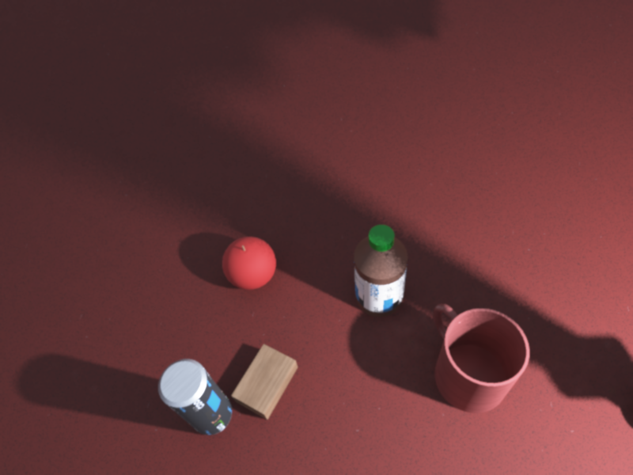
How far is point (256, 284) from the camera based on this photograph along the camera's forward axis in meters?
0.730

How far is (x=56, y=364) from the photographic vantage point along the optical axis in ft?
2.384

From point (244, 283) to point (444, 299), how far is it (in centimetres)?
28.2

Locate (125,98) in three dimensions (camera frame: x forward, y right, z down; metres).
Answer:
(1.025, -0.377, -0.274)

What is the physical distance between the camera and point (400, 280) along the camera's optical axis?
659mm

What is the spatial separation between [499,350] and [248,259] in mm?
349

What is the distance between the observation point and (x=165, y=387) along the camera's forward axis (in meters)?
0.557

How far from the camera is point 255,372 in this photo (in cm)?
66.9

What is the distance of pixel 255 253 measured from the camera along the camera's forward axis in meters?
0.719

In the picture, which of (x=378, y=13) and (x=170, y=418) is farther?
(x=378, y=13)

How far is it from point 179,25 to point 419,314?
33.05 inches

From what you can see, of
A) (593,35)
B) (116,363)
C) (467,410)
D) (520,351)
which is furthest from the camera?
(593,35)

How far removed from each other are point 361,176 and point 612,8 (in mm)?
666

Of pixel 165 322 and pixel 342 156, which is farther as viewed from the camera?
pixel 342 156

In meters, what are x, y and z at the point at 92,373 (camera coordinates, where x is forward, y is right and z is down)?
(0.715, -0.307, 0.187)

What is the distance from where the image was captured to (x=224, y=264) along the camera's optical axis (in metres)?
0.731

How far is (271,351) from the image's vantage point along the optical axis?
2.241ft
